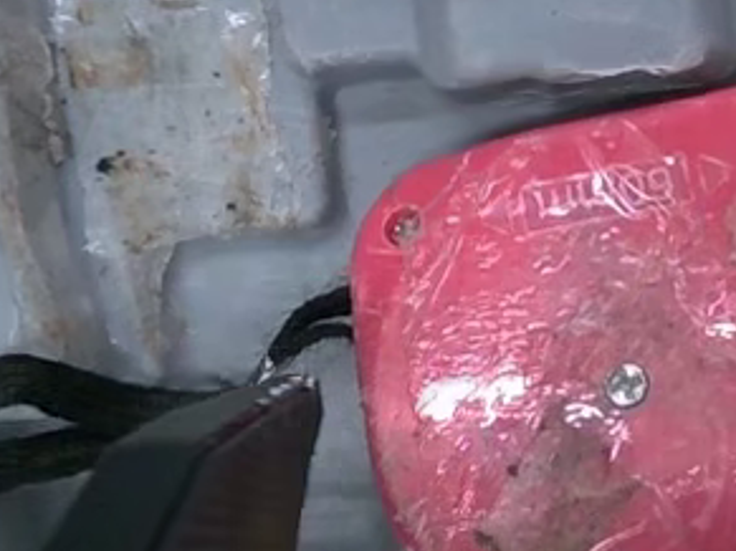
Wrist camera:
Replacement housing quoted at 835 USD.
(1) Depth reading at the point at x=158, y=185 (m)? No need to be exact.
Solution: 0.13m
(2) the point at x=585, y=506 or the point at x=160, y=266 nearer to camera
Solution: The point at x=585, y=506
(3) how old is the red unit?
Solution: Can't tell its age from the photo.
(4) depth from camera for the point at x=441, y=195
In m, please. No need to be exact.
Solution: 0.11m
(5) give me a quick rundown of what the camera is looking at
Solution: A red plastic casing with visible screws and scuffed, shiny clear film sits against a grey molded surface. Black cables run in from the left to the casing's edge, and a dark gripper finger pokes up from the bottom. The grey surface has brownish, dirty stains on the upper left.
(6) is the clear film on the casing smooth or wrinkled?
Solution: wrinkled
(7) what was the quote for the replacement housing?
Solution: The replacement housing was quoted at 835 USD.
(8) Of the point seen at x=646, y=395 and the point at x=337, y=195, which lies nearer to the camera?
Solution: The point seen at x=646, y=395
